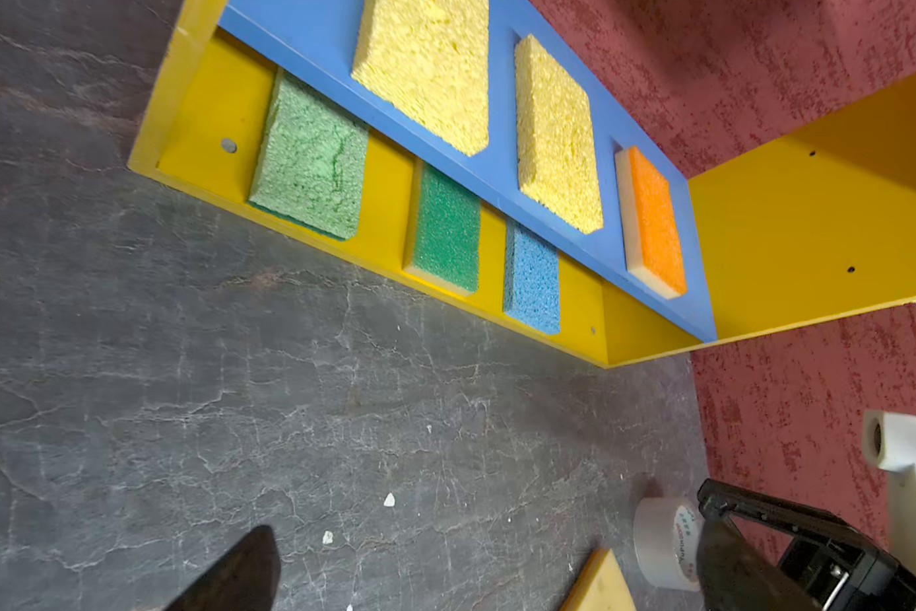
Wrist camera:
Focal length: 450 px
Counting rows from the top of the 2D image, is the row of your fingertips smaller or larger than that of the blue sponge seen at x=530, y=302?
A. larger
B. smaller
A. larger

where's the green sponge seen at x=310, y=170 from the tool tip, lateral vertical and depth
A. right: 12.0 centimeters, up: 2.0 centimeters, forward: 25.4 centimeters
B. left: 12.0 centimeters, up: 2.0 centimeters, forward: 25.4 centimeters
B. left: 12.0 centimeters, up: 2.0 centimeters, forward: 25.4 centimeters

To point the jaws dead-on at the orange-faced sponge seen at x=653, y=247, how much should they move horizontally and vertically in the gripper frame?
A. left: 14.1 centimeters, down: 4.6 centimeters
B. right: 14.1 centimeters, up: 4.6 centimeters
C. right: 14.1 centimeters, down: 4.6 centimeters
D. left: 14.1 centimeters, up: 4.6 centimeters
C. right: 14.1 centimeters, down: 4.6 centimeters

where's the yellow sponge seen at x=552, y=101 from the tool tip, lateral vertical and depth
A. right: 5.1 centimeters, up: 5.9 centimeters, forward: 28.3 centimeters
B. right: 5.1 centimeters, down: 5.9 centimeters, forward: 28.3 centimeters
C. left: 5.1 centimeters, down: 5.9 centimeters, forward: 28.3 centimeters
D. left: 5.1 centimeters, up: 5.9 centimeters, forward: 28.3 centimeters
A. right: 5.1 centimeters, up: 5.9 centimeters, forward: 28.3 centimeters

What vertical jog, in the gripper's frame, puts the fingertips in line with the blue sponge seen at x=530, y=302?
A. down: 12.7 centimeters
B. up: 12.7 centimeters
A. down: 12.7 centimeters

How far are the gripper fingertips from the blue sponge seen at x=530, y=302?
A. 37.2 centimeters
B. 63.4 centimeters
A. 37.2 centimeters

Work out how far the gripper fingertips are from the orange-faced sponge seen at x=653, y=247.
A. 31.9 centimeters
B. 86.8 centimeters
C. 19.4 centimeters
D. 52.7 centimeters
A. 31.9 centimeters

